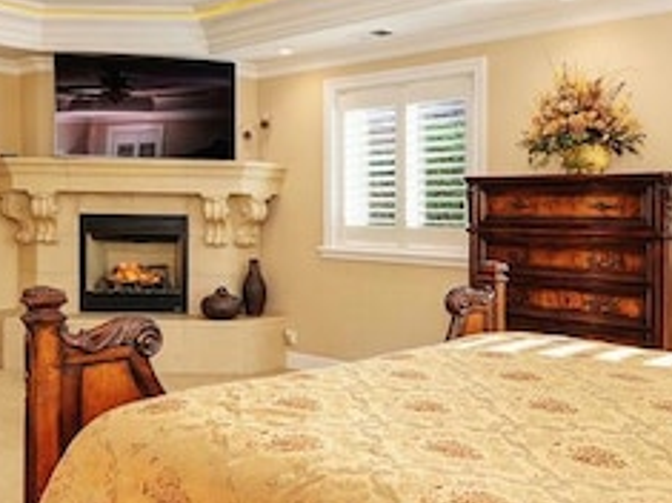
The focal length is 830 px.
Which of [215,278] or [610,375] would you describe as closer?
[610,375]

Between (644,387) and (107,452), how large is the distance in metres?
1.41

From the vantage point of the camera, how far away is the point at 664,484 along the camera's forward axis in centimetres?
153

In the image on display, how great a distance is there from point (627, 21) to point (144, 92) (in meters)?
3.42

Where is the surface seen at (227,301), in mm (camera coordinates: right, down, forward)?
(-840, 365, 6159)

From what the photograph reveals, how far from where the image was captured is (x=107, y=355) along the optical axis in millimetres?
2278

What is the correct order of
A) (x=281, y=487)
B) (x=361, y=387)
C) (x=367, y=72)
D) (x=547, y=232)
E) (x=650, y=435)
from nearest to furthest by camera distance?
1. (x=281, y=487)
2. (x=650, y=435)
3. (x=361, y=387)
4. (x=547, y=232)
5. (x=367, y=72)

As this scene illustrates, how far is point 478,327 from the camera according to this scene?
3.33m

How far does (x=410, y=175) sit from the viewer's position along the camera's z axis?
5.79 m

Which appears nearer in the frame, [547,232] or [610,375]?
[610,375]

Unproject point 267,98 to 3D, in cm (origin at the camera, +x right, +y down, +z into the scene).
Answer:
(-58, -124, 657)

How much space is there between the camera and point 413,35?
5534 millimetres

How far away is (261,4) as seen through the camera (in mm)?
5578

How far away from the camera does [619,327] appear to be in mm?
4184

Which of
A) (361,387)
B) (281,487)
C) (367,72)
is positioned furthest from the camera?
(367,72)

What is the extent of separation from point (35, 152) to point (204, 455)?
208 inches

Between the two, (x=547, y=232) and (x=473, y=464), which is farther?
(x=547, y=232)

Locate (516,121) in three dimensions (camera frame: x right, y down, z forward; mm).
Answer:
(1079, -811, 5182)

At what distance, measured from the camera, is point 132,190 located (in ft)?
20.4

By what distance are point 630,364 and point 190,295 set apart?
14.3 feet

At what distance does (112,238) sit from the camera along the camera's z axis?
6482 millimetres

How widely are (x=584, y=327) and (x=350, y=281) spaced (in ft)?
6.98

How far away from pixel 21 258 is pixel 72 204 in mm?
696
